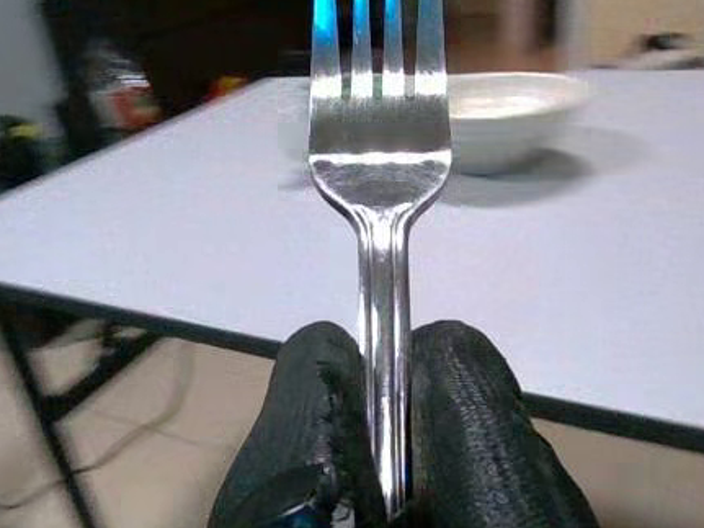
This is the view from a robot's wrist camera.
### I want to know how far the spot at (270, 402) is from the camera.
2.9 inches.

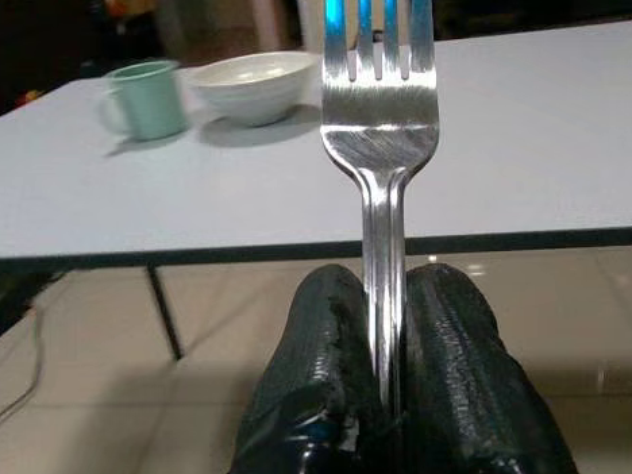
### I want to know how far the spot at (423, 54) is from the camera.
4.9 inches.

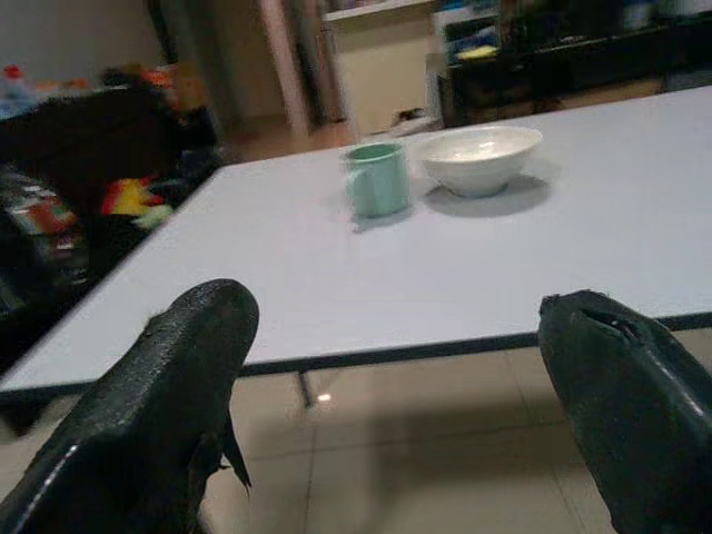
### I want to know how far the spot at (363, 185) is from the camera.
21.3 inches.

